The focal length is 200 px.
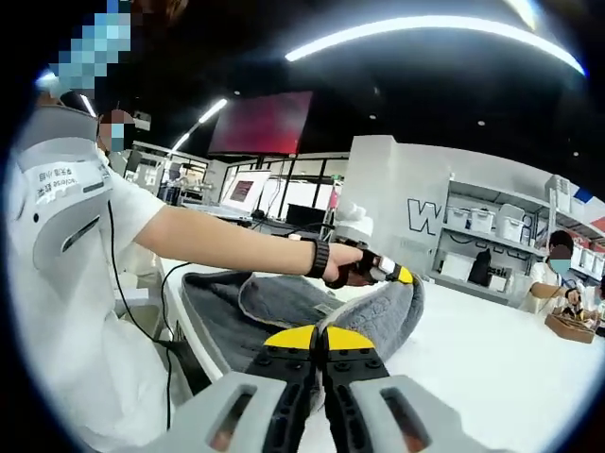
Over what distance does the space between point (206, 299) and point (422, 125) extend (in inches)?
124.01

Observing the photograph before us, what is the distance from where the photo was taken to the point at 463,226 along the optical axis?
1.838 metres

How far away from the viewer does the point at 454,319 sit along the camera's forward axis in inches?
18.48

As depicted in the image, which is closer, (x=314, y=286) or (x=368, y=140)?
(x=314, y=286)

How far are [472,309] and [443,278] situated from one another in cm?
142.1

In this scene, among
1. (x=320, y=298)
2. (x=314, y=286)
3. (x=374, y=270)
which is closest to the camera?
(x=374, y=270)

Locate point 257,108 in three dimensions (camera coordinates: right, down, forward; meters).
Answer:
(-0.290, -0.665, 0.845)

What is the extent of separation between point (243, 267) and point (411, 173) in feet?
9.953

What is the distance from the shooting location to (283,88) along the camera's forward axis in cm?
228.5

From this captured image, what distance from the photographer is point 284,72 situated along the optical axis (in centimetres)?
193.6

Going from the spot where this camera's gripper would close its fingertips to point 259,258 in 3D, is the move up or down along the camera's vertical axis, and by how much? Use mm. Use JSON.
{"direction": "up", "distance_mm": 25}

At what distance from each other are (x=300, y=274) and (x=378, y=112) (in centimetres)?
293.0

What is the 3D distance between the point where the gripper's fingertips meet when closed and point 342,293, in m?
0.439

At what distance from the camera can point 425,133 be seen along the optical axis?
93.73 inches

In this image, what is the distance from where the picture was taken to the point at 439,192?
2406mm

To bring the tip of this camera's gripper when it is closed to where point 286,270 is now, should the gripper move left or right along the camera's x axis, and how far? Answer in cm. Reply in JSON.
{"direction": "left", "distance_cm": 5.1}

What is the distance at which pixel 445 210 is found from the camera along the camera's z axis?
6.793ft

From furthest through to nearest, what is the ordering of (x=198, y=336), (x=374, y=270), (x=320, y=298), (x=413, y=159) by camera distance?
(x=413, y=159)
(x=320, y=298)
(x=374, y=270)
(x=198, y=336)

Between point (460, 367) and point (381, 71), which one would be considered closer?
point (460, 367)

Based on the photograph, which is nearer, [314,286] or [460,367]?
[460,367]

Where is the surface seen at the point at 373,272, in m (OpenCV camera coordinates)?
(0.105, 0.063, 0.334)

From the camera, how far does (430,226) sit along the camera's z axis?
2470mm

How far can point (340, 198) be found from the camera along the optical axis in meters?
3.166

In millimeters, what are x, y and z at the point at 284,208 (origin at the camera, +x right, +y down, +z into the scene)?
(-749, -721, 4981)

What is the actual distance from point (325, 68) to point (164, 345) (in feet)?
9.030

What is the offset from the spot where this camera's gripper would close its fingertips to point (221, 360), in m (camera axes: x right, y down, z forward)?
(-0.117, 0.087, 0.052)

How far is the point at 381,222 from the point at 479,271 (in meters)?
1.571
